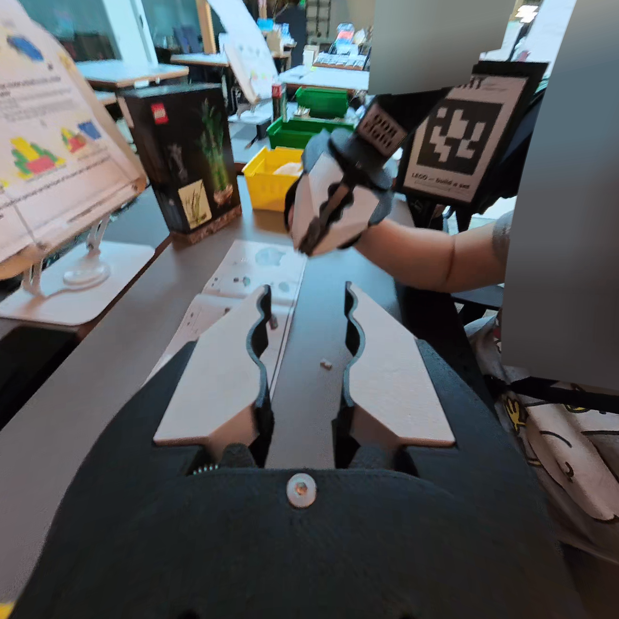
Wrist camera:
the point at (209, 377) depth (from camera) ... 3.1 inches
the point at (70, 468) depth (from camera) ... 11.1 inches
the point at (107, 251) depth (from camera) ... 21.5 inches
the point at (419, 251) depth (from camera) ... 16.2 inches
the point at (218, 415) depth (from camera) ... 2.7 inches
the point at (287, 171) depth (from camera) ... 28.6 inches
